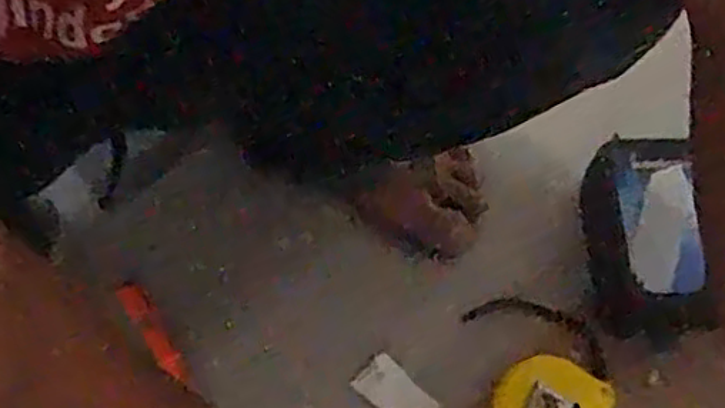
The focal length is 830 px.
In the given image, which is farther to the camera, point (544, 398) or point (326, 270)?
point (326, 270)

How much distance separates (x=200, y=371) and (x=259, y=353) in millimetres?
43

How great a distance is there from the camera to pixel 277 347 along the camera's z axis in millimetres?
596

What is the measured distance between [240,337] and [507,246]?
21.1 centimetres

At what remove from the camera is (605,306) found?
0.592 metres

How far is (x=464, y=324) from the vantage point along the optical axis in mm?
617

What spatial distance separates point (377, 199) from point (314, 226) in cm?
5.4

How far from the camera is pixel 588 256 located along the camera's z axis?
0.606 metres

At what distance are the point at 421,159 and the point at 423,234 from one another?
61mm

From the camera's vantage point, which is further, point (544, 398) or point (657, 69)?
point (657, 69)

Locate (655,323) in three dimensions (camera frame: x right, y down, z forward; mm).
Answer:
(202, 82, 572)

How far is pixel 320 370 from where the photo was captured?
59.6cm

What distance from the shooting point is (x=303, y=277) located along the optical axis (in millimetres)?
620

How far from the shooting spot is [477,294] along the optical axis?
62.3 cm

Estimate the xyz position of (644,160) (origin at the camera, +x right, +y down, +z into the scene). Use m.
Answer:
(0.202, -0.031, 0.598)

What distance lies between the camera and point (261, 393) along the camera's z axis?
1.897 feet

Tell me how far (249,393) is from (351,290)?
109mm

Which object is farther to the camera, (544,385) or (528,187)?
(528,187)

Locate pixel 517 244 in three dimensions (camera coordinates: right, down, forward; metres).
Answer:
(0.117, 0.031, 0.628)

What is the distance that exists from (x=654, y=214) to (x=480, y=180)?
13.0cm

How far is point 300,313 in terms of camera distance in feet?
2.000
